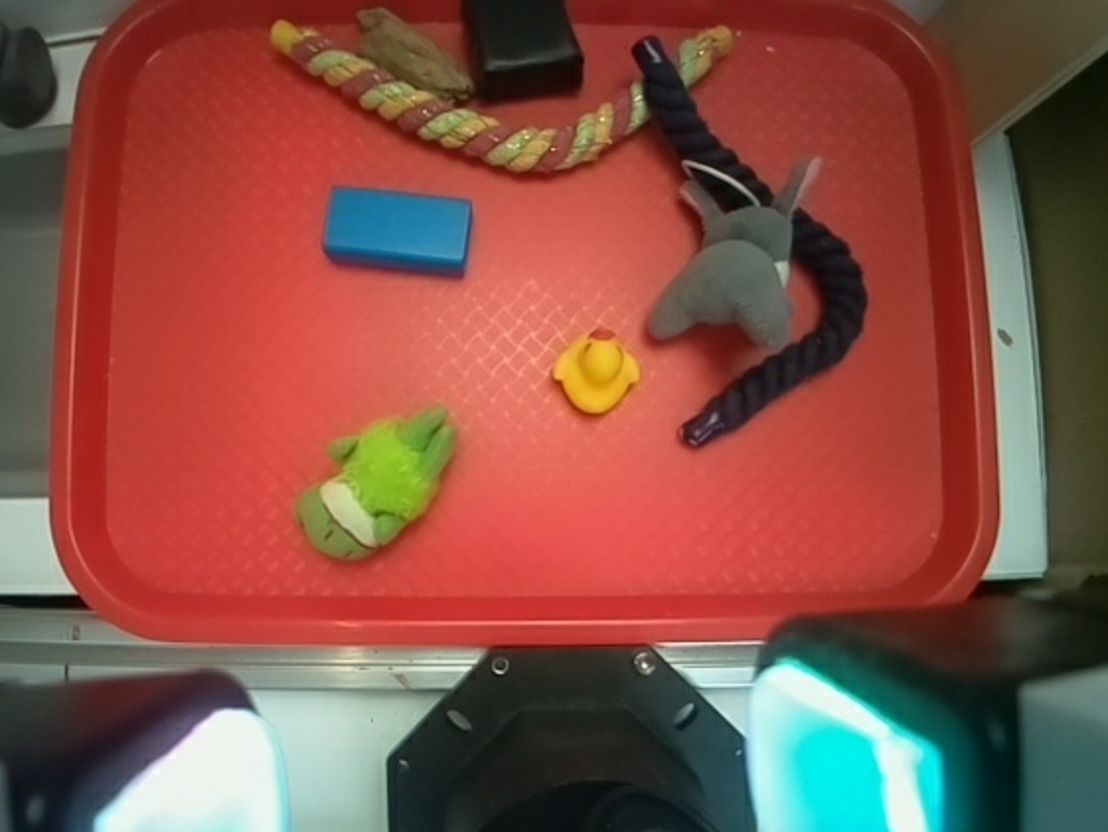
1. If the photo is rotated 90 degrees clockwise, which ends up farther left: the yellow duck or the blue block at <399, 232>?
the yellow duck
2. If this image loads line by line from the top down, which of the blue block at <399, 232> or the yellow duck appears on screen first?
the blue block
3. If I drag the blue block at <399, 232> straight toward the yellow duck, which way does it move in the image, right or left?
right
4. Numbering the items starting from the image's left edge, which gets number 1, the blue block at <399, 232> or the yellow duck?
the blue block
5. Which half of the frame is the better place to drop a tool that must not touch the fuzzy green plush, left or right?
right
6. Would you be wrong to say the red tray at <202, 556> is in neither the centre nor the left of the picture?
yes
